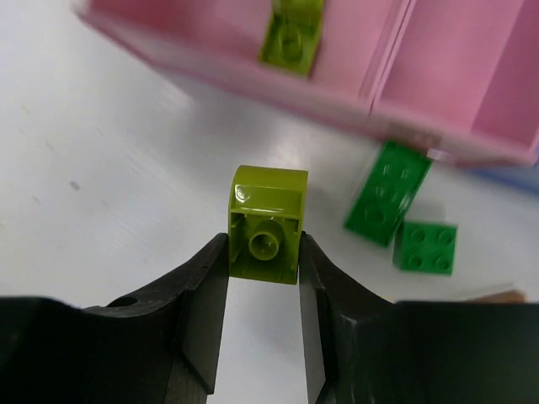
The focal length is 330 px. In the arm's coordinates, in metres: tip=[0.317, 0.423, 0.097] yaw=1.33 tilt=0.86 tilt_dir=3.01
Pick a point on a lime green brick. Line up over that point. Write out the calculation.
Lime green brick: at (266, 220)
Going straight down, the gripper lands at: (264, 242)
Offset right in the picture ≈ 0.003 m
Offset up in the picture ≈ 0.010 m
Picture right, in the arm's axes = (cos(yaw), sin(yaw)) = (cos(1.33), sin(1.33)) = (0.238, 0.971)
Picture up, in the arm's axes = (-sin(yaw), cos(yaw)) = (-0.971, 0.238)
Move = offset right × picture right + offset up × picture up = 0.003 × (0.238, 0.971) + 0.010 × (-0.971, 0.238) = (-0.009, 0.005) m
Goal = tip + move = (0.317, 0.423) + (-0.009, 0.005) = (0.308, 0.428) m
Length of the move = √((-0.009)² + 0.005²) = 0.010 m
Already lined up (within 0.02 m)? 0.010 < 0.02, so yes
